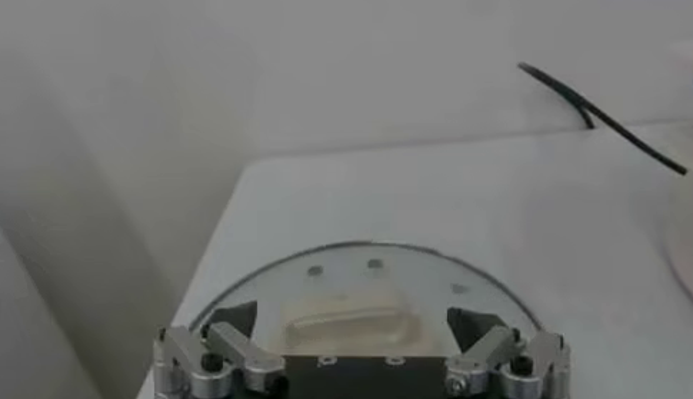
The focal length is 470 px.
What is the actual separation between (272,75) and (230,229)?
21.0 cm

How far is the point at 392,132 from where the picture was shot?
2.051 ft

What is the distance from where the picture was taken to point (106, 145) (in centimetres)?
64.9

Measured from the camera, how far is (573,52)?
56.6 cm

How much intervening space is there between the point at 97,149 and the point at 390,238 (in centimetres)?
45.3

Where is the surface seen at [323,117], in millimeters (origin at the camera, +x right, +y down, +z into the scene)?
(-31, -107, 617)

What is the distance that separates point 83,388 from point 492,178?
0.662 meters

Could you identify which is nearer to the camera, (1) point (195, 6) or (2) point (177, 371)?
(2) point (177, 371)

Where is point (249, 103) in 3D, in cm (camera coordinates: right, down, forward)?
(-12.8, -12.5, 61.0)

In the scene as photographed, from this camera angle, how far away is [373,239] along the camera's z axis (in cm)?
46.3

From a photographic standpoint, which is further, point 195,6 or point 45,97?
point 45,97

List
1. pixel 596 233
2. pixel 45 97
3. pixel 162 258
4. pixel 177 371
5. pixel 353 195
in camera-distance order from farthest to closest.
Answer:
pixel 162 258 > pixel 45 97 > pixel 353 195 > pixel 596 233 > pixel 177 371

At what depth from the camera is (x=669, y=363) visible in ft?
1.046

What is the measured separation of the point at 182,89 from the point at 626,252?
0.528 m

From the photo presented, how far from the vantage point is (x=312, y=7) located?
545 mm

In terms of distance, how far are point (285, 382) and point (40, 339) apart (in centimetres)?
61.9

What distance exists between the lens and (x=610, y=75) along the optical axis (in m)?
0.580

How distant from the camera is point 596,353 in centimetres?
33.1

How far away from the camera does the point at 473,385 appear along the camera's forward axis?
0.491ft

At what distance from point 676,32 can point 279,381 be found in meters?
0.619

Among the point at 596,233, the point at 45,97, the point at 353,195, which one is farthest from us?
the point at 45,97

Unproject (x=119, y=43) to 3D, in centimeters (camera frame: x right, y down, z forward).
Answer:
(-28.4, -19.4, 57.2)

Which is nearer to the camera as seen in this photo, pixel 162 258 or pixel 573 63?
pixel 573 63
